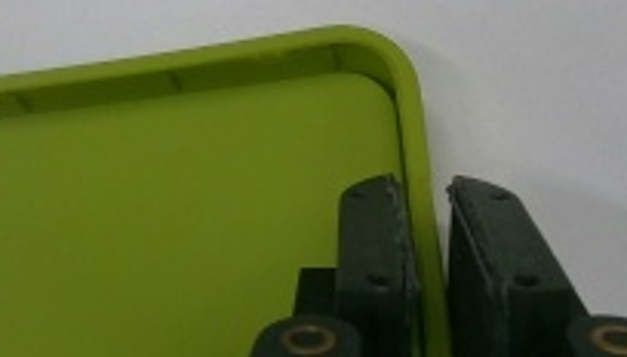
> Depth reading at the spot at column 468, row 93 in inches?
5.2 inches.
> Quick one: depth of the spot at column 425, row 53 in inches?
5.4 inches.
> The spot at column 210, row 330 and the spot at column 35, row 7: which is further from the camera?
The spot at column 35, row 7.
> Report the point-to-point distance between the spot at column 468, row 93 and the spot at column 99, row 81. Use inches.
2.8 inches.
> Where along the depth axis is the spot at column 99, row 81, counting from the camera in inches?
5.1 inches.
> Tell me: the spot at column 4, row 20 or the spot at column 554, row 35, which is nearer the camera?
The spot at column 554, row 35.
